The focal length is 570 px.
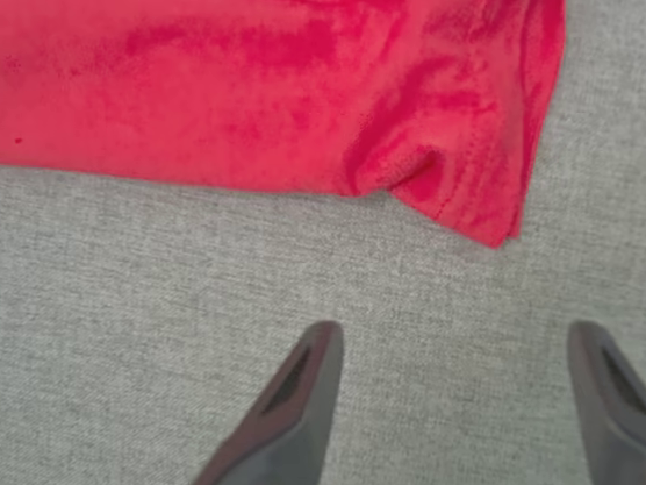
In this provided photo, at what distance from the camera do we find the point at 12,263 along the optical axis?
0.579 ft

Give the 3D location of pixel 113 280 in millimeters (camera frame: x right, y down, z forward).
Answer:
(-56, 11, 169)

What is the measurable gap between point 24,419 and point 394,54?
142 millimetres

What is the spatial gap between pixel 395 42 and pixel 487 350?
81 millimetres

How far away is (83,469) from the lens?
0.170 m

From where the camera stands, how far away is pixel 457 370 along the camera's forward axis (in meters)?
0.148

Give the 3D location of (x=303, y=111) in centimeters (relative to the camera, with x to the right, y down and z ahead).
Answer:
(-0.4, -3.4, 15.5)

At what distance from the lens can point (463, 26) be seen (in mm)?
137

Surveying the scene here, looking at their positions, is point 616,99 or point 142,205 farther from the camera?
point 142,205

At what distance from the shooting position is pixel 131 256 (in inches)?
6.63

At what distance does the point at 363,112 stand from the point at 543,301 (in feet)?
0.220

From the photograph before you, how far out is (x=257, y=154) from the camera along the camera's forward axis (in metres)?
0.157

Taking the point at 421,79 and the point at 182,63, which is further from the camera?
the point at 182,63

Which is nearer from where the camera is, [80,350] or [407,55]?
[407,55]

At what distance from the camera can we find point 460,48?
0.448 ft

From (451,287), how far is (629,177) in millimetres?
57

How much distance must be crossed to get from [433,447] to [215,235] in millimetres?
82

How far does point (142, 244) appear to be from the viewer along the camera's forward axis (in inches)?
6.61

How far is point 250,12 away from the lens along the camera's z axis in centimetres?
16.0

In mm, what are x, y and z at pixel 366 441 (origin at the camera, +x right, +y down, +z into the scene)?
(11, 54, 152)

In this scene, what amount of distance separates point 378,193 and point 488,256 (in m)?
0.034
